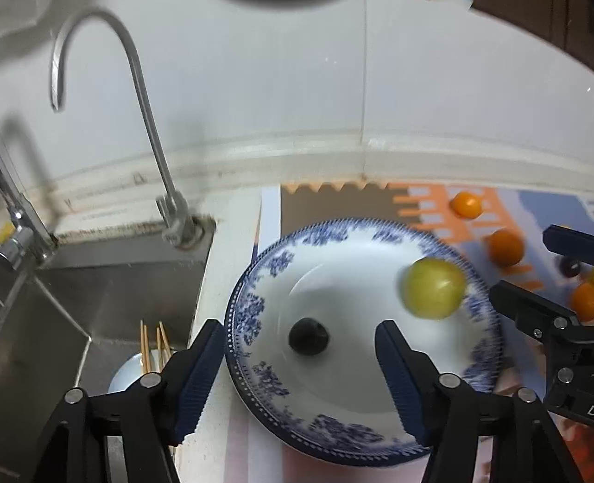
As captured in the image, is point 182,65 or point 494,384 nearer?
point 494,384

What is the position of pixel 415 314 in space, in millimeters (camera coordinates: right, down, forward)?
(90, 55, 199)

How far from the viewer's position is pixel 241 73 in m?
0.279

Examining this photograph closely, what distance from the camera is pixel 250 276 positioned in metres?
0.235

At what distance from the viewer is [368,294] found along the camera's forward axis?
0.225m

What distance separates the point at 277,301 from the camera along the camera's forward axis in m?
0.222

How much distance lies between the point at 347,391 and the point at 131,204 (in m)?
0.365

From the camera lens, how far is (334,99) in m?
0.306

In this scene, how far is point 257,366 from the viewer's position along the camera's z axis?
7.00 inches

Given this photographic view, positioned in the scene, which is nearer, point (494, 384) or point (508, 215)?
point (494, 384)

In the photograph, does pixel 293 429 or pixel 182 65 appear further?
pixel 182 65

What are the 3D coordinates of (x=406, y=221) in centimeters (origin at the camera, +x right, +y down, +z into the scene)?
(12.0, -2.2, 29.6)

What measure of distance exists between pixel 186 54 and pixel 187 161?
0.460 feet

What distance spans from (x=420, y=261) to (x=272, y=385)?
0.139 m

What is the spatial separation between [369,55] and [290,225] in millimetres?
217

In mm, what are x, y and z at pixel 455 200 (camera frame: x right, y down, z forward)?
(184, -49, 293)

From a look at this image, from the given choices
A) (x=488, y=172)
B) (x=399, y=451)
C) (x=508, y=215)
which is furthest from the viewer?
(x=488, y=172)

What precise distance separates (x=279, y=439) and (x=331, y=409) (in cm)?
3.9

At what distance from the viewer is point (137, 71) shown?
183 millimetres

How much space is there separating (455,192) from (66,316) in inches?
25.30

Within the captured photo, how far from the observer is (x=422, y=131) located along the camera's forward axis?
1.092ft

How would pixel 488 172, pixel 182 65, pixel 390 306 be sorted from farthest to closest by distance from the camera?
1. pixel 488 172
2. pixel 182 65
3. pixel 390 306

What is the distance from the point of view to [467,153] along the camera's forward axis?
33.8 cm
